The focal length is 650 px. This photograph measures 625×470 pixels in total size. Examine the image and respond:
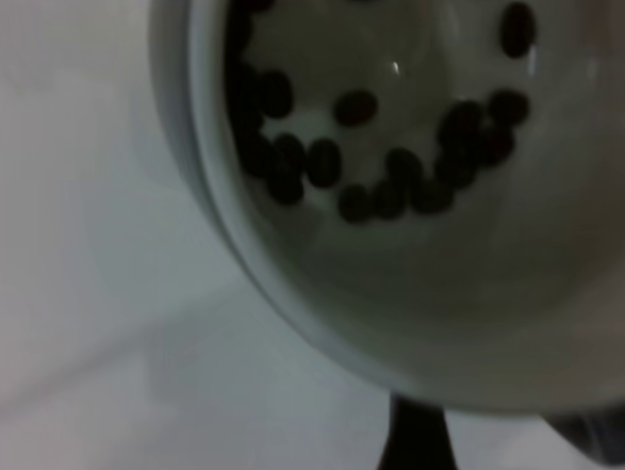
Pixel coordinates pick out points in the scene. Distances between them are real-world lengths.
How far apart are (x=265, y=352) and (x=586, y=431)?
107mm

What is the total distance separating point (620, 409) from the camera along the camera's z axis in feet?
0.675

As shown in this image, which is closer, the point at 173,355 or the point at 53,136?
the point at 53,136

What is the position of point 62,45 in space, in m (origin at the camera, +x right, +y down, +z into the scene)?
(-0.056, -0.043, 0.147)

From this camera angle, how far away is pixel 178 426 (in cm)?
17.8

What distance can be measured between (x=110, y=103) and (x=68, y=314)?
5.4 cm

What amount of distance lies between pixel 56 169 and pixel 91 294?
0.106ft

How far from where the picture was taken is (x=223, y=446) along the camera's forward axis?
0.182 meters

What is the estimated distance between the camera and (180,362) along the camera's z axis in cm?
17.3

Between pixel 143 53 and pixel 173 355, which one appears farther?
pixel 173 355

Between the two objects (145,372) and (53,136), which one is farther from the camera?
(145,372)

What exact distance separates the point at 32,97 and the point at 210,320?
6.9 cm

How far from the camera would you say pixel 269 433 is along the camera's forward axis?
7.23 inches

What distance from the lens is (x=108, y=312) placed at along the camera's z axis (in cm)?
16.5

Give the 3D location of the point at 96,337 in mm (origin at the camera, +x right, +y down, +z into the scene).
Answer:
(-55, 26, 167)

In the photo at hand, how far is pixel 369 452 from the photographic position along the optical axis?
0.191m

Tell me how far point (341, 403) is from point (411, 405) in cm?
7.8

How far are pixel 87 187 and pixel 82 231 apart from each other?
0.037 feet

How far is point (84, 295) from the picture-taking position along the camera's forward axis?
0.535ft

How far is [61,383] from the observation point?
16.8 cm

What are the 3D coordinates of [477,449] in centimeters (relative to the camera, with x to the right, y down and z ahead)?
(5.0, 6.5, 19.8)
